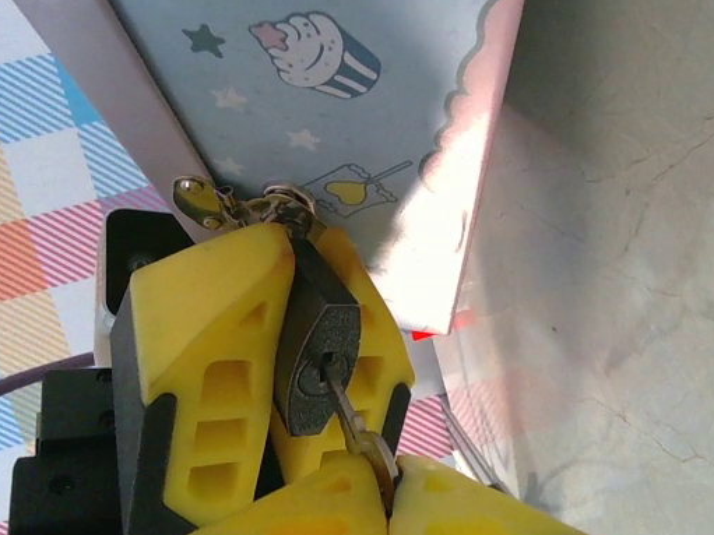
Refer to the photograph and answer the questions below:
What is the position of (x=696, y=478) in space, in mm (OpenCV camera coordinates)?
(102, 63, 159)

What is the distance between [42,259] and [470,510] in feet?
2.338

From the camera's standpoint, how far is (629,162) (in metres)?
0.152

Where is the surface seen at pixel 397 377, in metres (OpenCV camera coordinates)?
(0.009, 0.025, 0.125)

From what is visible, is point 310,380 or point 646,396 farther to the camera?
point 646,396

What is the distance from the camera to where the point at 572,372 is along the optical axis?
9.20 inches

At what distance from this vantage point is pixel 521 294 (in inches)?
10.73

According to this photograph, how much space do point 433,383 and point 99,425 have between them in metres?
0.597

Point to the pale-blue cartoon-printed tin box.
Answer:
(355, 81)

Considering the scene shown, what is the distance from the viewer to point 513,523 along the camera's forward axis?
0.220ft

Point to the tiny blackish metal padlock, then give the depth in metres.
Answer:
[316, 361], 0.106 metres

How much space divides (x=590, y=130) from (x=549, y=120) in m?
0.028

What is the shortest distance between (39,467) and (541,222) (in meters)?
0.191

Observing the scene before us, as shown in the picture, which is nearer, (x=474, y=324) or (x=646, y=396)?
(x=646, y=396)

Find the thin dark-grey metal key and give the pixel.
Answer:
(352,433)

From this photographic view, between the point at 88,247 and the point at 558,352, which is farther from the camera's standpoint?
the point at 88,247

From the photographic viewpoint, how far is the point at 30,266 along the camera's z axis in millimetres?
665

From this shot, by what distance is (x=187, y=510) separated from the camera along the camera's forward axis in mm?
112

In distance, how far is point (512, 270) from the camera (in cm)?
27.8

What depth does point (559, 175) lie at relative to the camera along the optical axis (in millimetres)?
197
